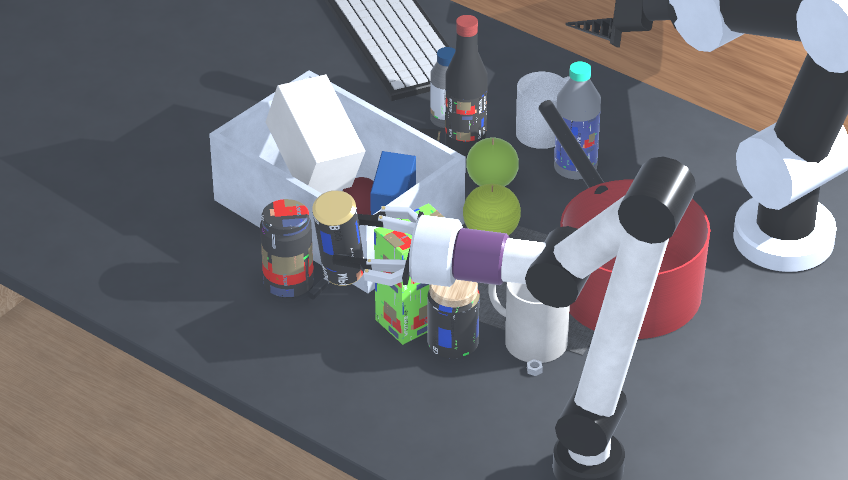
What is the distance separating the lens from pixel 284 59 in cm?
376.4

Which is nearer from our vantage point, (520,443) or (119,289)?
(520,443)

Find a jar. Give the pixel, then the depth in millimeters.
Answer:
(287, 248), 3281 millimeters

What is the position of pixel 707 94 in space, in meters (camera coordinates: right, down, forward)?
(0.431, -0.221, 3.729)

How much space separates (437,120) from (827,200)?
22.94 inches

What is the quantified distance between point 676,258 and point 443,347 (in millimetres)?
381

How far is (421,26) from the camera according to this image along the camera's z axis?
3.802 meters

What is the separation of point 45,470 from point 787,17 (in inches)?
58.12

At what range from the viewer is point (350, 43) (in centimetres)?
379.5

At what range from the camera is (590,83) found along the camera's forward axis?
3.462 meters

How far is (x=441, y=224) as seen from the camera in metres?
2.973

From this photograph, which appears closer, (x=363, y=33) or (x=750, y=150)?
(x=750, y=150)

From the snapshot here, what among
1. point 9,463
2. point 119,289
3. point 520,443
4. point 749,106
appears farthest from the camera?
point 9,463

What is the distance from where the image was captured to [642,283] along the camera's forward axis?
283.6cm

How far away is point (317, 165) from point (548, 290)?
50.5 centimetres

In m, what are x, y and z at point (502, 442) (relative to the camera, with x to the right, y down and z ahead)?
(0.100, 0.259, 3.135)

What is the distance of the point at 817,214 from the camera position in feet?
11.237

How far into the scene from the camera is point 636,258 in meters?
2.811
